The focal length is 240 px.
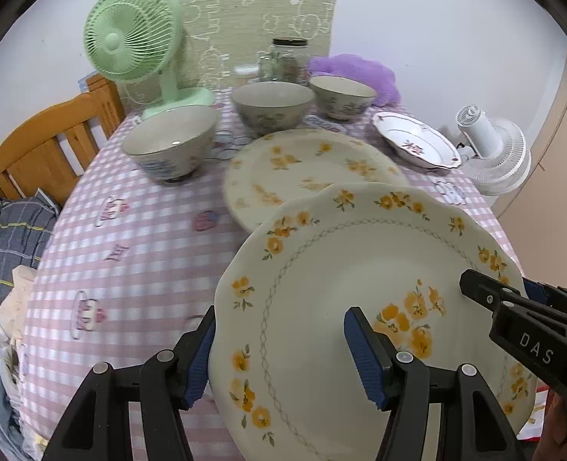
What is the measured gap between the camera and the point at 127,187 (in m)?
0.279

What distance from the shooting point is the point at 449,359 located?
0.108 m

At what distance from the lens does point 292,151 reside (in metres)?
0.292

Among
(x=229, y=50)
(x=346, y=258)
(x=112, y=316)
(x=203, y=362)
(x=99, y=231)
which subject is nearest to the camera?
(x=203, y=362)

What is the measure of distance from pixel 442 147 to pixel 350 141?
0.221m

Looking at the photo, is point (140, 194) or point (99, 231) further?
point (140, 194)

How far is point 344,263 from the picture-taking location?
0.470ft

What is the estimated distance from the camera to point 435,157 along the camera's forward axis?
346 millimetres

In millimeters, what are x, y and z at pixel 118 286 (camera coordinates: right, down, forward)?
(-167, 53, 190)

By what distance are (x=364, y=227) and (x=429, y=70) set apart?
68.0cm

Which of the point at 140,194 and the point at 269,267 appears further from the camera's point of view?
the point at 140,194

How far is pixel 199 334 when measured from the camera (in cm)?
8.7

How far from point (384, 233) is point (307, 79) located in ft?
1.441

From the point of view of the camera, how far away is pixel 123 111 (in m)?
0.488

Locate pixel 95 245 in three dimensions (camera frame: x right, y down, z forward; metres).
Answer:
(-0.227, 0.013, 0.218)

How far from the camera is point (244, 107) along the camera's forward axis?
278 mm

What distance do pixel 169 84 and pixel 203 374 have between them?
1.734 feet
